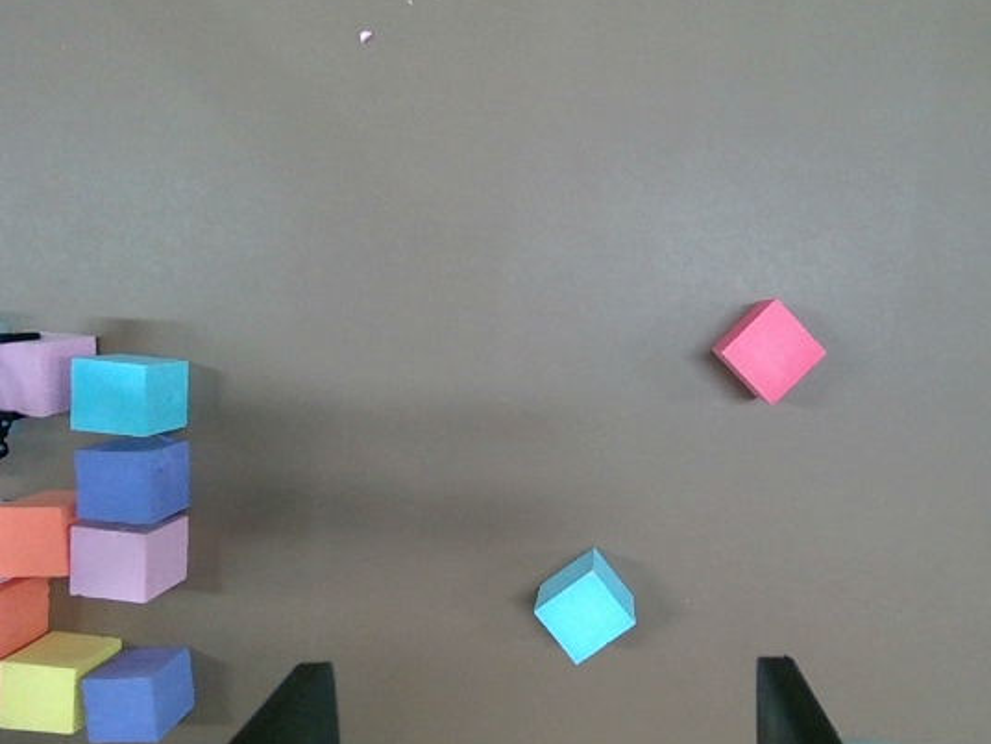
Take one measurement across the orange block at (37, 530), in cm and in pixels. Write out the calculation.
True size ≈ 6.6 cm
Endpoints: (37, 495), (37, 576)
Size in pixels = 576 - 495 = 81 px
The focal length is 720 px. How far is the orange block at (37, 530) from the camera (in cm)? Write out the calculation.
Distance from the camera = focal length · true size / size in pixels = 720 · 6.6 / 81 = 58.7 cm
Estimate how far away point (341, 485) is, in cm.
63.3
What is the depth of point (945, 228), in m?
0.60
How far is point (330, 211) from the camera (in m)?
0.60
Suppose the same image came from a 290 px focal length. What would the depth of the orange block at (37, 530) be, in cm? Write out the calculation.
Distance from the camera = focal length · true size / size in pixels = 290 · 6.6 / 81 = 23.6 cm
